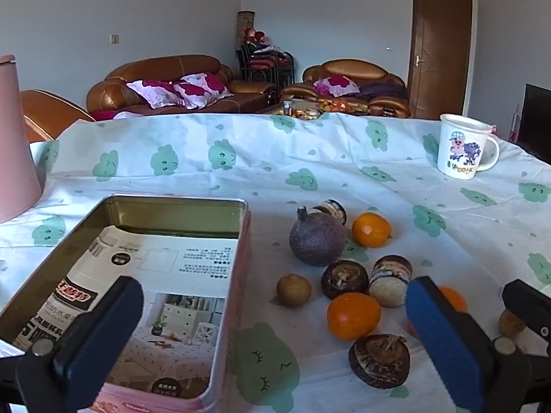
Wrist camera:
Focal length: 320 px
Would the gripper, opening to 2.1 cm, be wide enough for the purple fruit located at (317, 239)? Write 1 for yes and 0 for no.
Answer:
0
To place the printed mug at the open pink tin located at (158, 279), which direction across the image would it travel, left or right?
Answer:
left
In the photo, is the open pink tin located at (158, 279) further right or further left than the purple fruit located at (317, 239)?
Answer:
left
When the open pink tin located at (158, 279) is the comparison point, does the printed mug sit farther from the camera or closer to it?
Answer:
farther
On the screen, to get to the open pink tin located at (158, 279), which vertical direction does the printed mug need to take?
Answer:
down
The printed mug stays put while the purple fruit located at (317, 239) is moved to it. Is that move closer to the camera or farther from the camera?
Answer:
farther
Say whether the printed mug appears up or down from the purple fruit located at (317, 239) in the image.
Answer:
up
